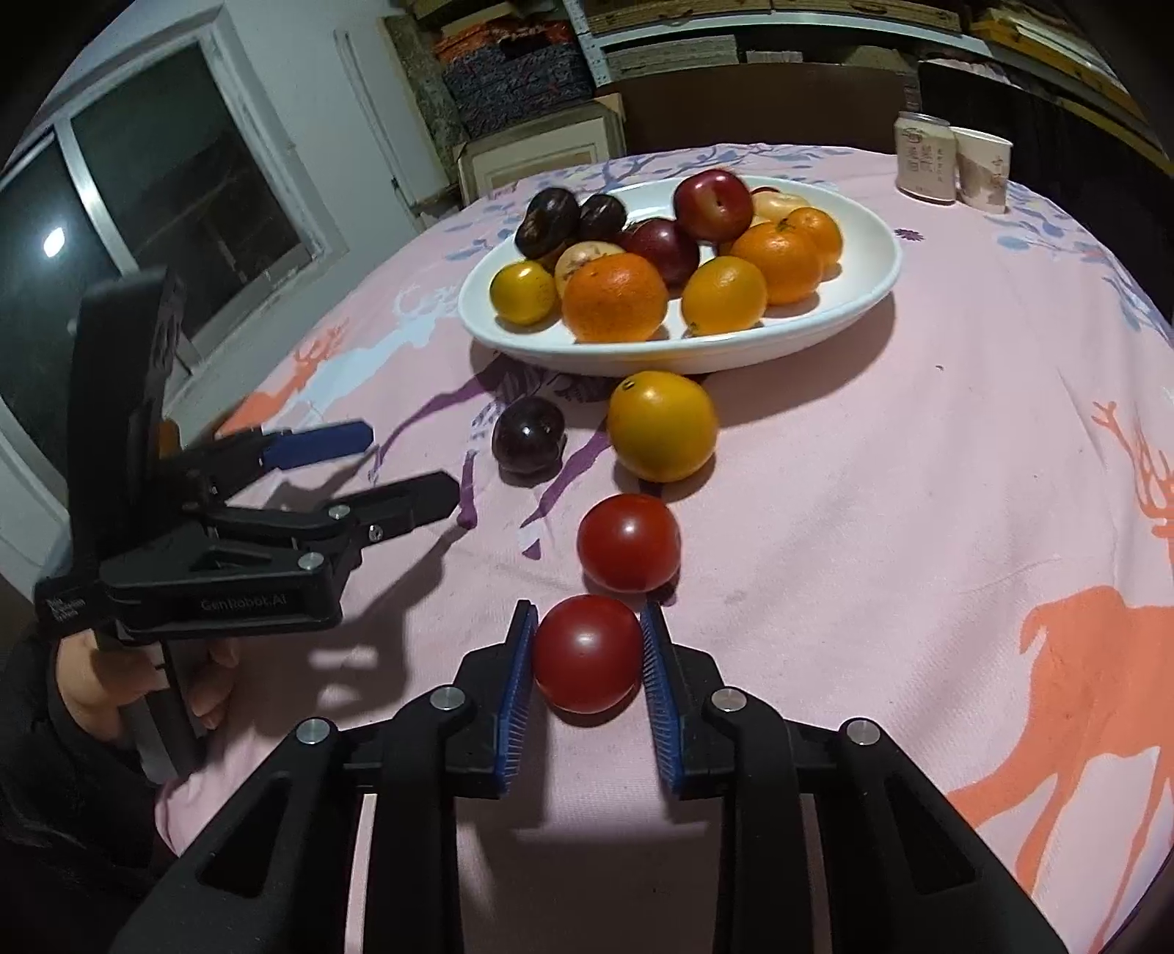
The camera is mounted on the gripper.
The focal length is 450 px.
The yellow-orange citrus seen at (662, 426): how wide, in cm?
3.7 centimeters
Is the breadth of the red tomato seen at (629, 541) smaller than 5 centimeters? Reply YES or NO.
YES
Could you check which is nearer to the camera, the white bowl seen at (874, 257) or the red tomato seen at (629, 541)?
the red tomato
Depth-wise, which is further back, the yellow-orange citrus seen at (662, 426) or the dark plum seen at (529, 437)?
the dark plum
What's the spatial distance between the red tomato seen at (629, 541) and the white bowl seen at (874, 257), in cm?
20.5 centimeters
